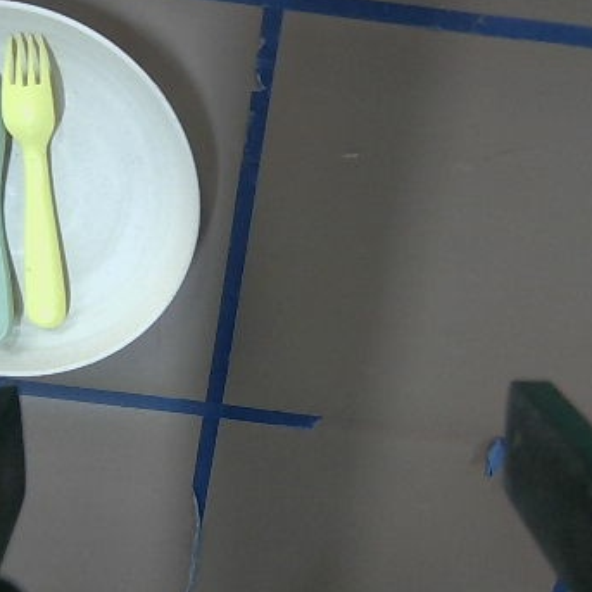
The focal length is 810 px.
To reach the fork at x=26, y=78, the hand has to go left.
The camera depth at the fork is forty centimetres.
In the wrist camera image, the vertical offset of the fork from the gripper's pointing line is five centimetres up.
